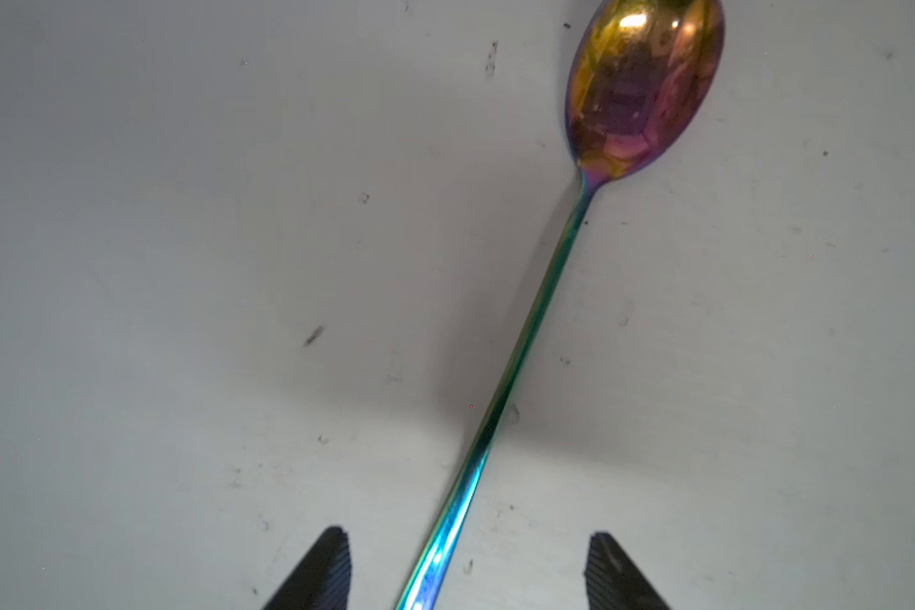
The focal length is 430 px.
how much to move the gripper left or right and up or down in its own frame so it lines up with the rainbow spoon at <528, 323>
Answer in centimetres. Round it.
Move the gripper 2 centimetres right and 2 centimetres up.

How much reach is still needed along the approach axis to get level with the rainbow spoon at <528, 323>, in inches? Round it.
Still 2 inches.

